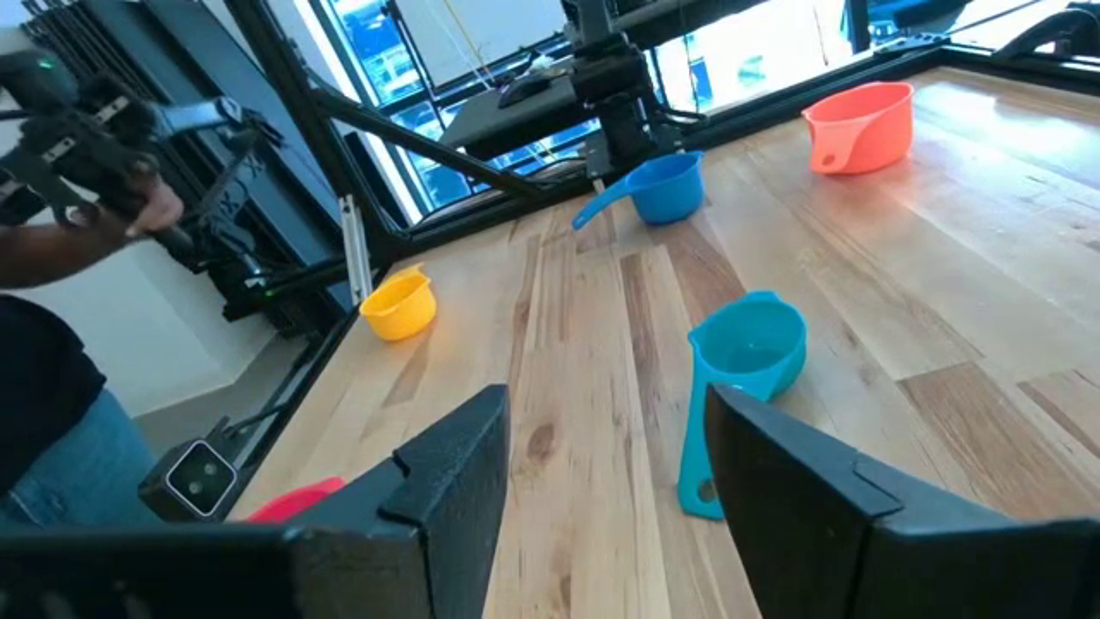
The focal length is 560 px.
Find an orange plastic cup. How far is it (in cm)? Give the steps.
Position in the image: (853, 126)
Endpoints: (810, 128), (911, 128)
Size in pixels = 911 - 810 = 101 px
Real size ≈ 8.2 cm
Distance from the camera = focal length * real size / size in pixels = 560 * 8.2 / 101 = 45.5 cm
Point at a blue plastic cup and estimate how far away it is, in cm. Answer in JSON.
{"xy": [746, 341], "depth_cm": 32.6}
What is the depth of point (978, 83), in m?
0.56
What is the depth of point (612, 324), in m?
0.43
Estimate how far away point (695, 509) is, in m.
0.26
